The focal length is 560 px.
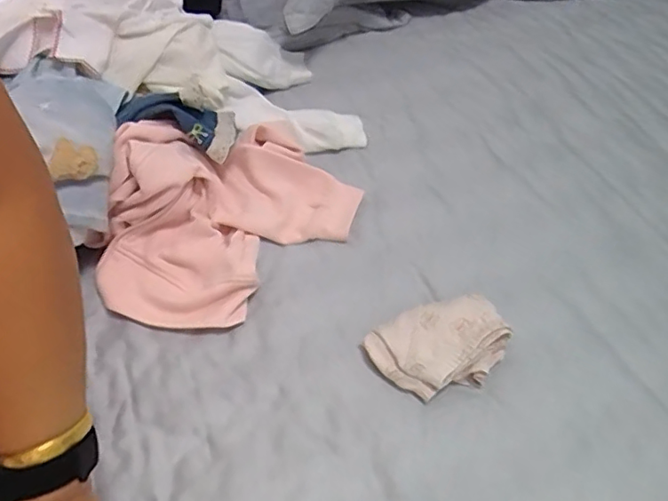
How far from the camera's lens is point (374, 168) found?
2.614 ft

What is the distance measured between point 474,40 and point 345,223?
1.626ft

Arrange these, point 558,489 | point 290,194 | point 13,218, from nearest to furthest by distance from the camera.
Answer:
point 13,218 → point 558,489 → point 290,194

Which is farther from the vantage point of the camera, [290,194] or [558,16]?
[558,16]

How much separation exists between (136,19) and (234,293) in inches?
16.79

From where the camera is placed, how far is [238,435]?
552mm

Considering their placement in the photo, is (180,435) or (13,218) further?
(180,435)

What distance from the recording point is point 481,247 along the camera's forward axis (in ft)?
2.30

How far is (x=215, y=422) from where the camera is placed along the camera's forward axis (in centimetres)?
56.1

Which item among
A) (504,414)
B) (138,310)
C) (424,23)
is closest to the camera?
(504,414)

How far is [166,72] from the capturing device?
775 millimetres

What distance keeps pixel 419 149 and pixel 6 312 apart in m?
0.63

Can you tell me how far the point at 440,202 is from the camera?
75.6cm

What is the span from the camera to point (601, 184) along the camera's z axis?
0.77 meters

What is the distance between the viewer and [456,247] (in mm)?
700

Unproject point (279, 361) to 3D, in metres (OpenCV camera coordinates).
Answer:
(-0.058, 0.118, 0.602)

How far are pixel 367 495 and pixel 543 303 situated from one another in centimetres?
29.3

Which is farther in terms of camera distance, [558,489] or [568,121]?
[568,121]

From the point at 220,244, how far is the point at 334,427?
260 millimetres

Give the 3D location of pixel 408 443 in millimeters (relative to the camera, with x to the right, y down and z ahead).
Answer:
(71, 184, 536)

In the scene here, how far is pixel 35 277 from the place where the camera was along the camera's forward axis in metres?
0.30

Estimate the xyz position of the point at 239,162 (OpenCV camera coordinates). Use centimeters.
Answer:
(-12.4, -11.6, 73.9)

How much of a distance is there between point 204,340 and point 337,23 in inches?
25.69
